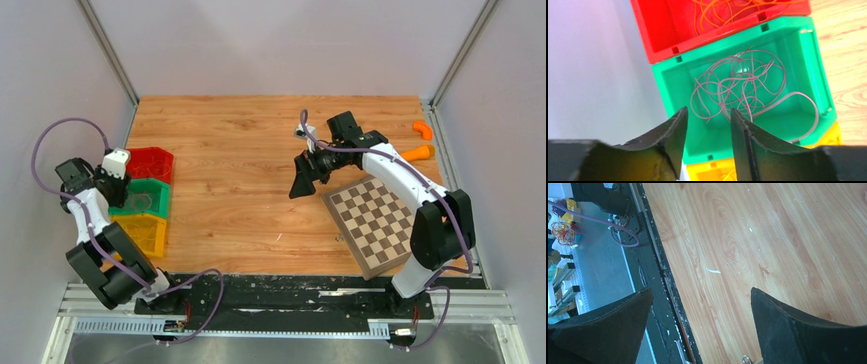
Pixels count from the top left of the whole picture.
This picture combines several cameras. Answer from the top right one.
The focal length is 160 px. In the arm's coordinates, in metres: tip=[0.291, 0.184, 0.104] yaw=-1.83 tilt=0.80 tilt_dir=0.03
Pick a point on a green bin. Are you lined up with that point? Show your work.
Green bin: at (808, 56)
Where the gripper would land if lowered vertically: (726, 95)
Gap right in the image ≈ 0.093 m
Gap up in the image ≈ 0.054 m
Image right, in the arm's axes = (cos(yaw), sin(yaw)) = (cos(-1.83), sin(-1.83)) = (-0.256, -0.967)
Image up, in the arm's axes = (-sin(yaw), cos(yaw)) = (0.967, -0.256)
Move = gap right × image right + gap up × image up = 0.093 × (-0.256, -0.967) + 0.054 × (0.967, -0.256) = (0.028, -0.104) m
Target = tip + move = (0.291, 0.184) + (0.028, -0.104) = (0.319, 0.080) m
Distance to move = √(0.028² + (-0.104)²) = 0.108 m
Lined up (within 0.02 m)? 0.108 ≥ 0.02, so no
